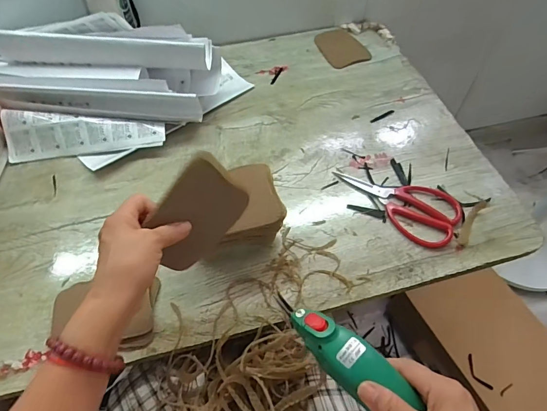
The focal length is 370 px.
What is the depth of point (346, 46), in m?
0.77
